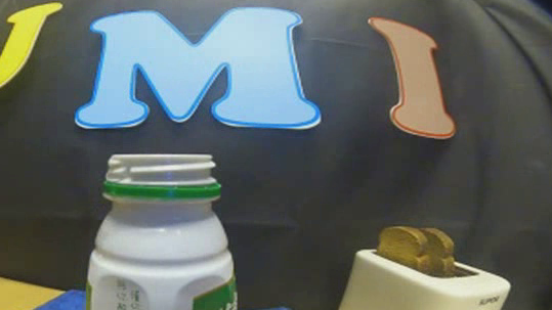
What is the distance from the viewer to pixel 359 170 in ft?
1.628

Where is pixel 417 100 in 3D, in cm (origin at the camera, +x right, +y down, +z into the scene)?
(23.9, -11.4, 51.8)

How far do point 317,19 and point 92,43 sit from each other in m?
0.364

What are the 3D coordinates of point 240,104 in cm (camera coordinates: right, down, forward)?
(-4.7, -8.3, 48.8)

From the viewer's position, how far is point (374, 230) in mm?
486

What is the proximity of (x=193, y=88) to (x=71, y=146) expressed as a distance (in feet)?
0.700

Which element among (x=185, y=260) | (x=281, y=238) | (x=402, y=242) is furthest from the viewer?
(x=281, y=238)

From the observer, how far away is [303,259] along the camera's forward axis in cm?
47.6

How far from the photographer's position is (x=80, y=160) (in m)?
0.451

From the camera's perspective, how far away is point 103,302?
8.7 cm

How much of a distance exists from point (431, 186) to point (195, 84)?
1.317 feet

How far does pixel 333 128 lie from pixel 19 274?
59.1 cm

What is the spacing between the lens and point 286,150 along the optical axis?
48.7 cm

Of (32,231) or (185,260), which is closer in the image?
(185,260)

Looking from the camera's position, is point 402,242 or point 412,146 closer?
point 402,242

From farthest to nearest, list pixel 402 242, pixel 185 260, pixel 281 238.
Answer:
pixel 281 238
pixel 402 242
pixel 185 260

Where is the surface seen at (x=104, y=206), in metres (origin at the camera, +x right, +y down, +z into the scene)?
(-0.251, 0.080, 0.446)

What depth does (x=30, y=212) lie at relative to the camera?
1.422ft

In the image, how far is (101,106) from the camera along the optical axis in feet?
1.526

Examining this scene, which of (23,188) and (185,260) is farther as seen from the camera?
(23,188)

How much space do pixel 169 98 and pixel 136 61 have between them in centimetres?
9.1

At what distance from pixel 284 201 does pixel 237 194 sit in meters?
0.068

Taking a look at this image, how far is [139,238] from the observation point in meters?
0.090
